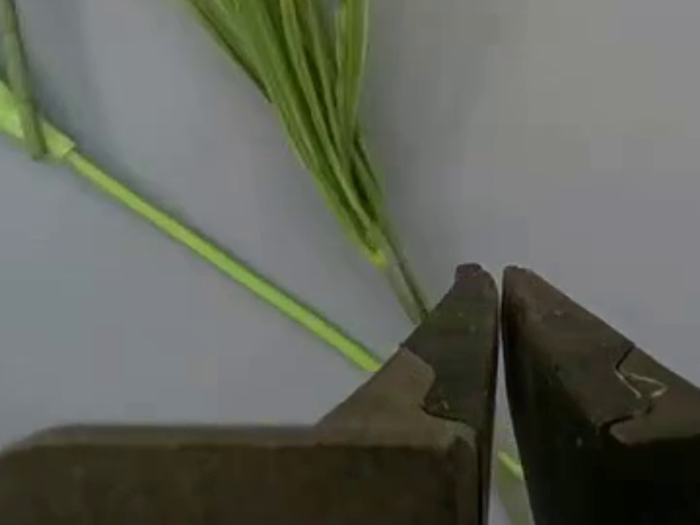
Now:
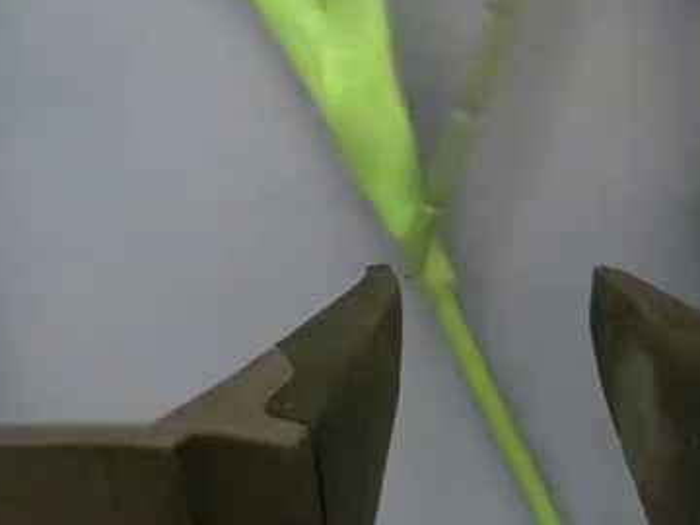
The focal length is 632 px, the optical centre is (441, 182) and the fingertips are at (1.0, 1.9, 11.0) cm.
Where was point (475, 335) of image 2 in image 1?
[116, 177]
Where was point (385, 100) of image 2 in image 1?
out of view
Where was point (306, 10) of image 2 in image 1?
out of view
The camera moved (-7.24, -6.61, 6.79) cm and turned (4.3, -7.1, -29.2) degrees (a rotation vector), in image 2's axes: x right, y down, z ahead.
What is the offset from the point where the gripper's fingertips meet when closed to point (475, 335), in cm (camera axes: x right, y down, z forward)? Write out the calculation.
Match in image 1: (116, 177)
Lens distortion: small
Corrected for the turn = (116, 177) rotated by (-4.3, 7.1, 29.2) degrees = (237, 91)
Disparity in y = 91 − 335 = -244 px
Pixels from centre = 91 − 182 = -91 px
Depth = (focal length × move down − pixels from centre × move ahead) / disparity = (632 × (-6.61) − (-91) × 6.79) / (-244) = (-4177.52 − (-617.89)) / (-244) = -3559.63 / (-244) = 14.6 cm
Right of the camera = (x − centre x) × depth / focal length = (475 − 441) × 14.6 / 632 = 0.8 cm
Down from the camera = (y − centre y) × depth / focal length = (335 − 182) × 14.6 / 632 = 3.5 cm
Offset = (right, down, depth) − fingertips = (0.8, 3.5, 14.6) − (1.0, 1.9, 11.0) = (-0.2, 1.6, 3.6) cm
Between the fingers? no
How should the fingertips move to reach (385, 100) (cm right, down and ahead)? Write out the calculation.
Match in image 1: out of view, so can't triangulate
Depth by eye ≈ 13.9 cm
Right of the camera = (x − centre x) × depth / focal length = (385 − 441) × 13.9 / 632 = -1.2 cm
Down from the camera = (y − centre y) × depth / focal length = (100 − 182) × 13.9 / 632 = -1.8 cm
Offset = (right, down, depth) − fingertips = (-1.2, -1.8, 13.9) − (1.0, 1.9, 11.0) = (-2.2, -3.7, 2.9) cm
Between the fingers? no
